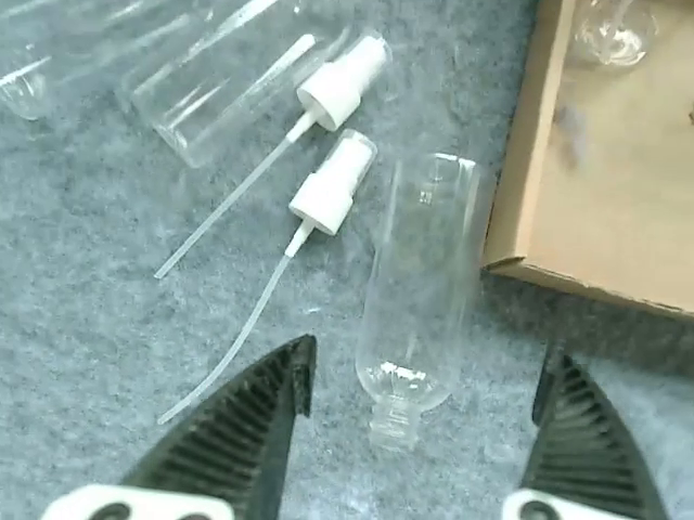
Q: What distance is pixel [614, 457] from the camera at?
A: about 0.086 m
Q: pixel [463, 168] further than 0.5 m from cam
A: no
Q: Please report the distance between the lens and pixel [577, 289].
A: about 0.197 m
Q: Pixel [37, 42] is how far from pixel [316, 329]?
A: about 0.180 m
Q: How far does pixel [316, 329] lie from the point of view of this shot?
A: about 0.212 m
Q: Give the depth of pixel [37, 42] relative to the camera.
A: about 0.219 m
Q: how far away is pixel [154, 73] from the camera in this shot
A: about 0.219 m
Q: How far is pixel [643, 259] from where the picture was taken?
A: about 0.217 m
